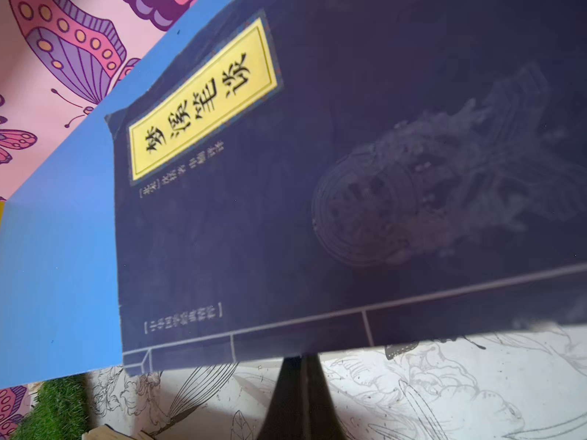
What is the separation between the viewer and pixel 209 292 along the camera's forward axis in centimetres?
9.6

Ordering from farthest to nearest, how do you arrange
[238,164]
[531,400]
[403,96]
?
[531,400] → [238,164] → [403,96]

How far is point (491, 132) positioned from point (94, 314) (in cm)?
21.1

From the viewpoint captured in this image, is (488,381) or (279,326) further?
(488,381)

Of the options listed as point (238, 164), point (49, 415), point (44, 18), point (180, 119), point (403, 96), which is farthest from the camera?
point (49, 415)

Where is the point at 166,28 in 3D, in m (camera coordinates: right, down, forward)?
(-0.152, -0.215, 0.296)

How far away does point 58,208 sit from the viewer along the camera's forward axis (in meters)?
0.224

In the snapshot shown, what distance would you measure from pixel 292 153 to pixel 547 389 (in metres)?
0.205

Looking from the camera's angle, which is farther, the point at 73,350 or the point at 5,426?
the point at 5,426

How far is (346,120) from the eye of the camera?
77mm

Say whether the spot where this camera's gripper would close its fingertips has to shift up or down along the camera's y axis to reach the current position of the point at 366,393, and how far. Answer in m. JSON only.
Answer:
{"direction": "down", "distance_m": 0.082}

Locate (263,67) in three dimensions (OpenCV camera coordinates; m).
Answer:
(-0.012, -0.057, 0.098)

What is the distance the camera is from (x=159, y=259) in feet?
0.371

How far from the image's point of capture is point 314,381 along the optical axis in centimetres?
7.3

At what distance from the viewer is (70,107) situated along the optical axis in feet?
1.189

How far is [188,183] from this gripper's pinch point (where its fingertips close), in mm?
80

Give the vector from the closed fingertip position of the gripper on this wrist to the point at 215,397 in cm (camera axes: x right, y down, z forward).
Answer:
(-8.5, 13.2, 18.1)

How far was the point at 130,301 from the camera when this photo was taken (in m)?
0.120

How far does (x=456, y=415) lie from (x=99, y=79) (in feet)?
1.659

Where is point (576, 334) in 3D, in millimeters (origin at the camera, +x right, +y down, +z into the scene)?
(171, 65, 147)

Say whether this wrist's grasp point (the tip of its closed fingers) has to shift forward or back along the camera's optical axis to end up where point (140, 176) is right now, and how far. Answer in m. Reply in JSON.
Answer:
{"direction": "forward", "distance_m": 0.034}

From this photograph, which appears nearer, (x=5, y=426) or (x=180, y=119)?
(x=180, y=119)

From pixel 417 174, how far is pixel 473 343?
0.168m

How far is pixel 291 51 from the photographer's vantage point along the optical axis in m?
0.092

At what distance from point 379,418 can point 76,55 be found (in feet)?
1.584

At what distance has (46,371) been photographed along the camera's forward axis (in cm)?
17.9

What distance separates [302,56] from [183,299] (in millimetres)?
99
